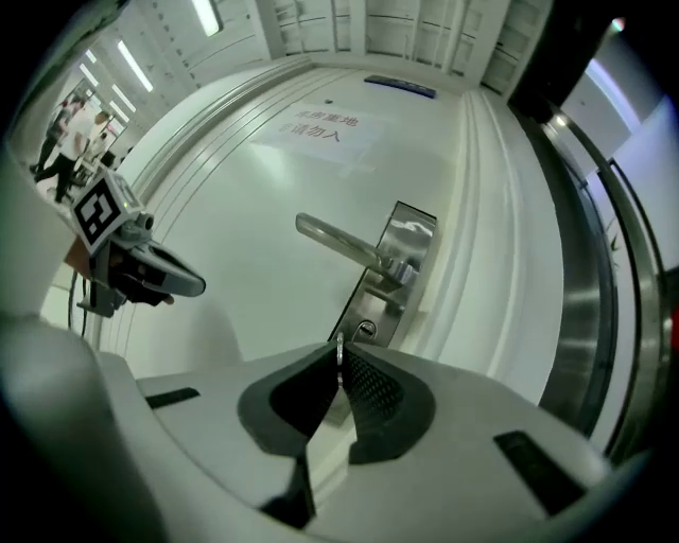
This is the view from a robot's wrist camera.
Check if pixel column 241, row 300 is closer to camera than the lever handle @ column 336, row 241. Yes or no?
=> no
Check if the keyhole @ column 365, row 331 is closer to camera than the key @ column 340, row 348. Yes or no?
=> no
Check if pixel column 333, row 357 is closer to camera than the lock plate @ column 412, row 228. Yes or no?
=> yes
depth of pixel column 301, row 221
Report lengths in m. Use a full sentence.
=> Pixel column 301, row 221 sits 0.160 m from the camera.
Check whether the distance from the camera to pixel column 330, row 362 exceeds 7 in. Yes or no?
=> no
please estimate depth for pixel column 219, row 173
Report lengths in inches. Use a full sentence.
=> Looking through the camera, pixel column 219, row 173 is about 11.2 in away.
